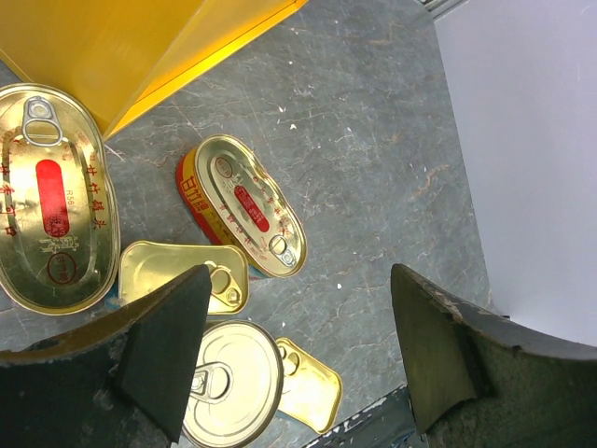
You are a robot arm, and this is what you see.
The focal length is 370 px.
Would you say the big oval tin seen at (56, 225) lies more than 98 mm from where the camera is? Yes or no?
Yes.
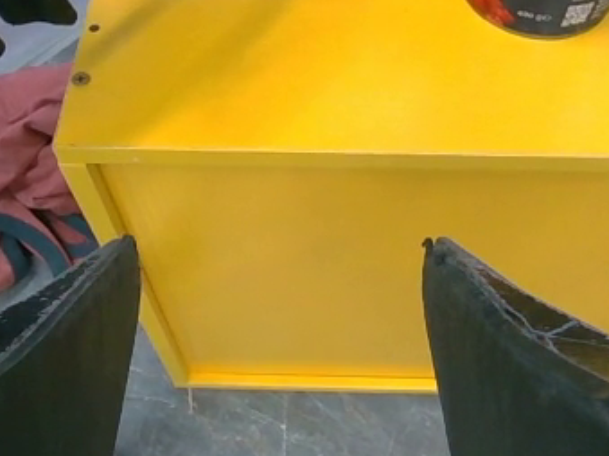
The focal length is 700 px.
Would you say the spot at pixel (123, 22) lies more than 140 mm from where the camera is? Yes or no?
Yes.
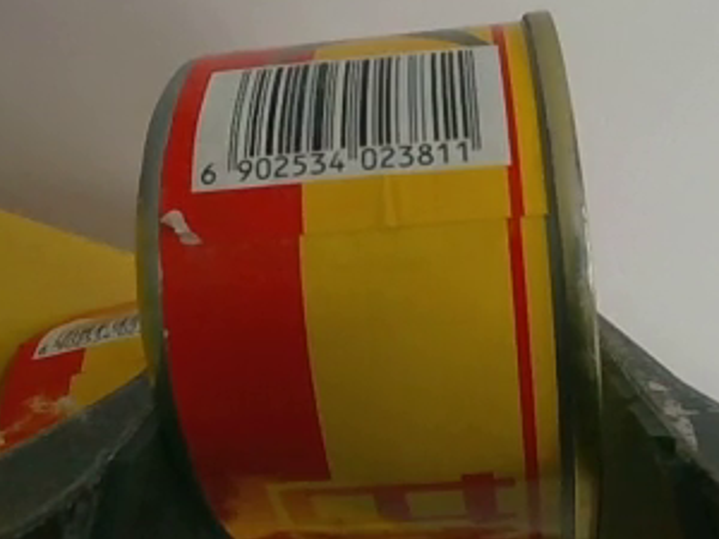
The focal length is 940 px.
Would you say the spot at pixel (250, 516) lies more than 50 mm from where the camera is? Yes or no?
Yes.
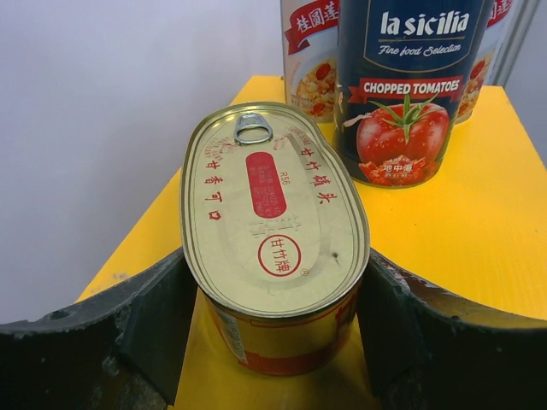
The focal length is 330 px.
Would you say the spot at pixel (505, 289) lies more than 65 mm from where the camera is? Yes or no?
Yes.
